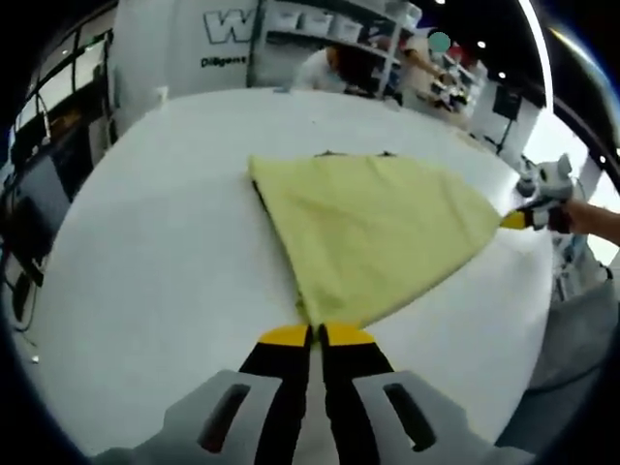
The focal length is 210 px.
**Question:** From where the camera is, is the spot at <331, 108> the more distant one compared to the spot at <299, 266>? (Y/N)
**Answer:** Y

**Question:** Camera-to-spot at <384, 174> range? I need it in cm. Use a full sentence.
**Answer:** The spot at <384, 174> has a depth from the camera of 26.9 centimetres.

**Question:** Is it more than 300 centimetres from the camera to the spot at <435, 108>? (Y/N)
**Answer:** N

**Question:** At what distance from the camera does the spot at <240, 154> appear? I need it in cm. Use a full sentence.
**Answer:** The depth of the spot at <240, 154> is 27.4 centimetres.

